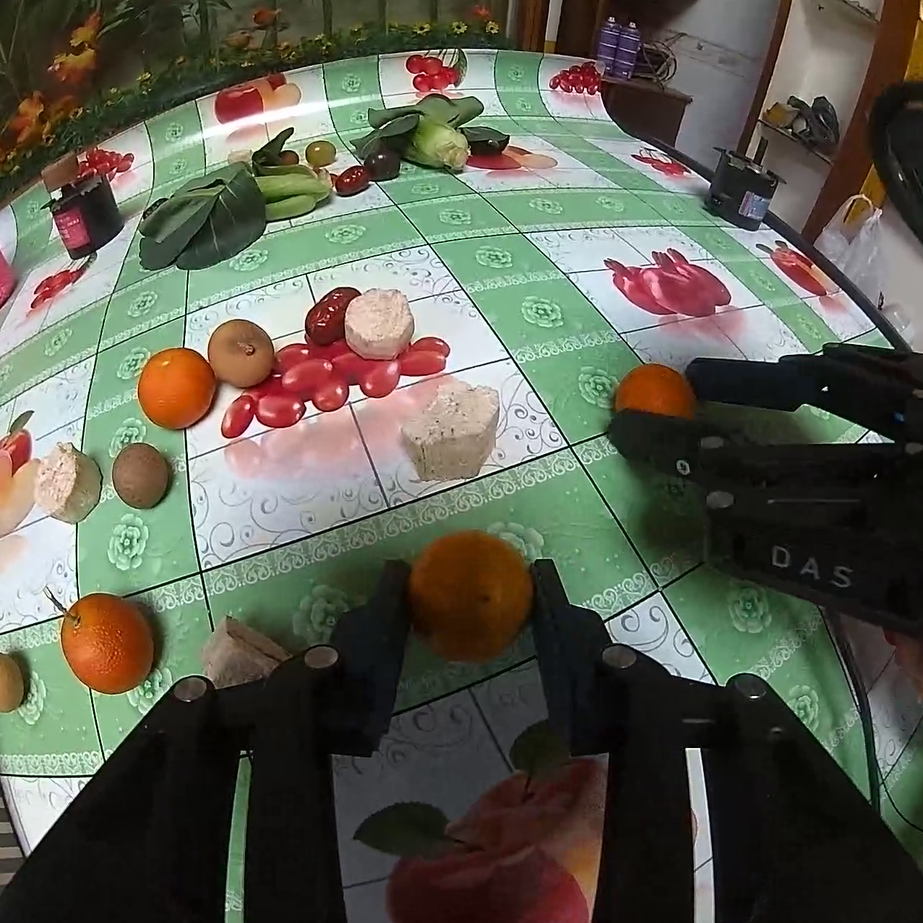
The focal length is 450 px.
Input: Please work out how wide the orange at (x=472, y=591) is. Roughly is fine.
Output: For the orange at (x=472, y=591), the width is 3 cm.
Input: closer to camera: the orange at (x=472, y=591) or the brown round fruit at (x=238, y=347)?
Output: In the comparison between the orange at (x=472, y=591) and the brown round fruit at (x=238, y=347), the closer to the camera is the orange.
